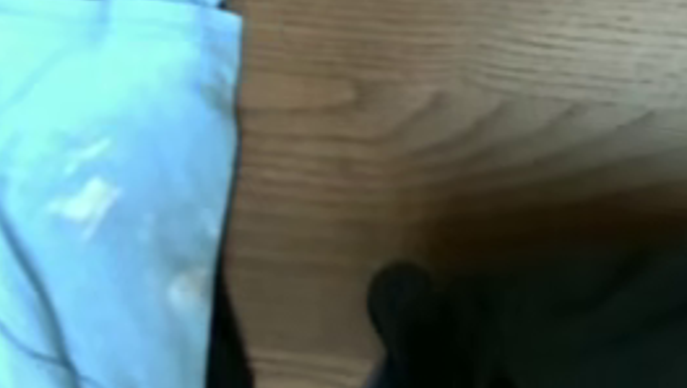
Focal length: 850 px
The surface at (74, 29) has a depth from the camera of 36.5 cm.
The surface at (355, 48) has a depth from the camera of 38.3 cm.
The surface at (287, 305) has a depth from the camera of 39.7 cm.
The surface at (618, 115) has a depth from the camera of 36.5 cm.
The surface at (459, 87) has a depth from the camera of 37.6 cm.
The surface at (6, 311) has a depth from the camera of 38.0 cm.
